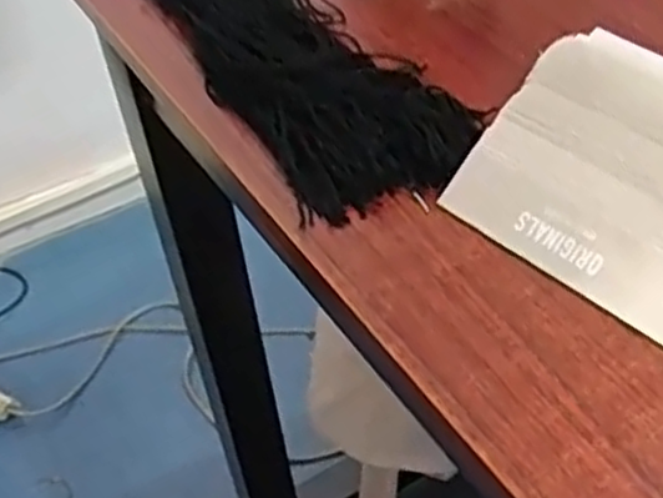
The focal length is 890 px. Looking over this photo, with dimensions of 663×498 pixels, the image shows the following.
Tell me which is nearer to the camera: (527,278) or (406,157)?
(527,278)

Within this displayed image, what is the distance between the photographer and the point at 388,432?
2.365 feet

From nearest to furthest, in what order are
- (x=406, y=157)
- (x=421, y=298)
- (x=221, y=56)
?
(x=421, y=298) → (x=406, y=157) → (x=221, y=56)

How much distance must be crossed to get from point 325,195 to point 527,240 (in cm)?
9.3

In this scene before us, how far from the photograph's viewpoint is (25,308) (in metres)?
1.43

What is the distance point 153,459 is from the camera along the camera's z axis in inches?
48.20

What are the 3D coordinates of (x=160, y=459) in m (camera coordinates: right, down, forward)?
(-0.226, 0.283, 1.224)

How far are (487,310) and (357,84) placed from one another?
0.14m

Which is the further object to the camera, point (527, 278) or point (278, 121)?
point (278, 121)

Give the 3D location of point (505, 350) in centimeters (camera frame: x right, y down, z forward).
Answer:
(6.7, 3.9, 33.9)

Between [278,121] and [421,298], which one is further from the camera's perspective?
[278,121]

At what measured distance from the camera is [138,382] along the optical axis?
1.29 metres

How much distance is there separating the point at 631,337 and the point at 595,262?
37mm

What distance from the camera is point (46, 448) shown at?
1.24 meters

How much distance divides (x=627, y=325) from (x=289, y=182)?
16.6cm

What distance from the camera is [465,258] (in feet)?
1.24

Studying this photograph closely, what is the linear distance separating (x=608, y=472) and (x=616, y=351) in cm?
5.6

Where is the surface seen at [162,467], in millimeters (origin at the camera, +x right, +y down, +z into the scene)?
(-222, 292, 1219)

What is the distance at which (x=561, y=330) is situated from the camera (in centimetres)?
34.4

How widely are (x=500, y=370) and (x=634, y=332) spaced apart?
0.191ft

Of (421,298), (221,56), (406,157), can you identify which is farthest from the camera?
(221,56)

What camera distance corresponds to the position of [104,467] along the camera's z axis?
3.997 ft

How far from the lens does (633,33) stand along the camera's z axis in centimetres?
53.7
